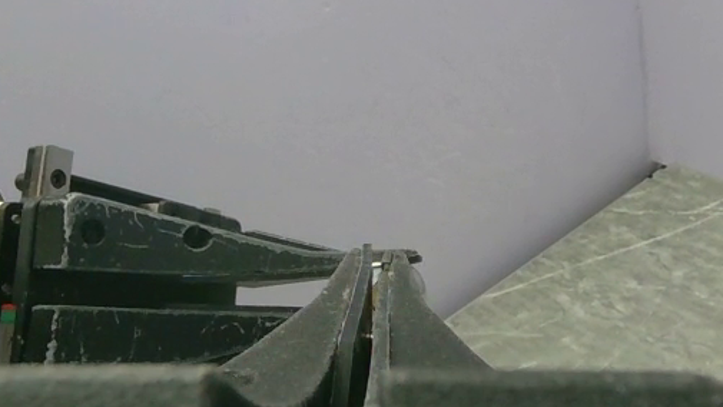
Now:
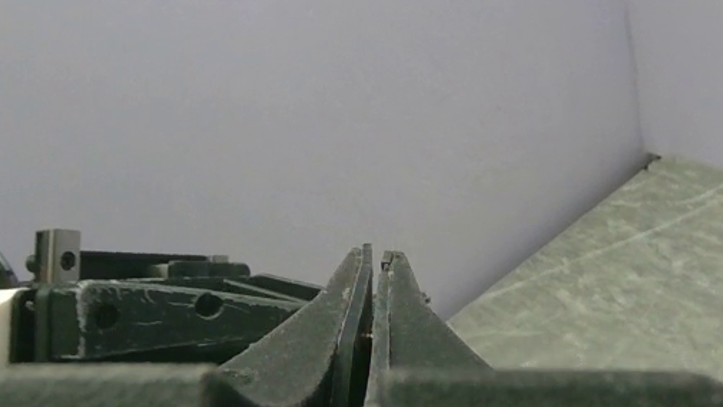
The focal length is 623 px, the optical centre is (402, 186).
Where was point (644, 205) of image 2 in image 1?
[647, 214]
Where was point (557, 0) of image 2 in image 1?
[572, 7]
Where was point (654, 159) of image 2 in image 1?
[659, 168]
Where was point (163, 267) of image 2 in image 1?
moved
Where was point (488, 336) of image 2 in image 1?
[487, 335]
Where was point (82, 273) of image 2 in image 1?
moved
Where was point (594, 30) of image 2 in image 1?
[607, 38]
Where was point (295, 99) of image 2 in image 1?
[309, 94]
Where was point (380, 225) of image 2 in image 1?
[385, 221]
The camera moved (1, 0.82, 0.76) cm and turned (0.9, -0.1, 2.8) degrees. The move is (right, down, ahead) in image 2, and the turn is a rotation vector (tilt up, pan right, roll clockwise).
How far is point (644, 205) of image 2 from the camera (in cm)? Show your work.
Same point in image 1: (647, 214)
Lens distortion: small
Without the rotation = (647, 214) rotated by (-0.9, 0.1, -2.8) degrees = (650, 212)
Parallax in y = 212 - 205 = 7 px, too small to triangulate
Depth: about 84.5 cm
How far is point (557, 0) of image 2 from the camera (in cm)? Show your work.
Same point in image 1: (572, 7)
Lens distortion: small
Without the rotation = (572, 7) rotated by (-0.9, 0.1, -2.8) degrees = (564, 9)
Parallax in y = 9 - 0 = 9 px, too small to triangulate
Depth: about 77.6 cm
